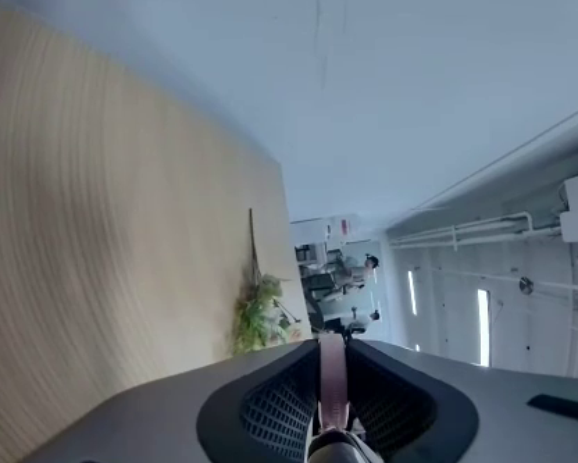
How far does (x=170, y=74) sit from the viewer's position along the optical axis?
15.67 inches

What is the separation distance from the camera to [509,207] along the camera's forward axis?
188.3 cm

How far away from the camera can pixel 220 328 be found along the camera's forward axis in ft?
0.979

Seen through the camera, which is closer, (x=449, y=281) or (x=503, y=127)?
(x=503, y=127)

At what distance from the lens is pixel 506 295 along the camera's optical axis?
2125mm

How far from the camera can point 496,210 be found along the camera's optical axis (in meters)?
2.078

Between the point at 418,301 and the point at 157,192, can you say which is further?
the point at 418,301

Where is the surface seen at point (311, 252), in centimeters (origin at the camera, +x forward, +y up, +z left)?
(345.0, -34.7, -37.3)

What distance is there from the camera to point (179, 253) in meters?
0.253

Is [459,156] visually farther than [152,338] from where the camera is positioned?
Yes

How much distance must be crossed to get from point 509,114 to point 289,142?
37.00 inches

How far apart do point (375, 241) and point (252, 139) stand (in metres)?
4.245

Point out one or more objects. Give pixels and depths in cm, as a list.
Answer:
- thin pink strip (331, 383): 8.9 cm

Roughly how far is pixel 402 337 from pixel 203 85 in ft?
17.721

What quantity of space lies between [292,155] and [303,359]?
914 millimetres

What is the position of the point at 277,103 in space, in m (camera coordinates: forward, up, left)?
(0.564, 0.369, 0.044)

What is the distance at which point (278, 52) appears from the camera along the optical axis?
391 mm

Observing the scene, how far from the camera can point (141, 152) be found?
0.206 meters
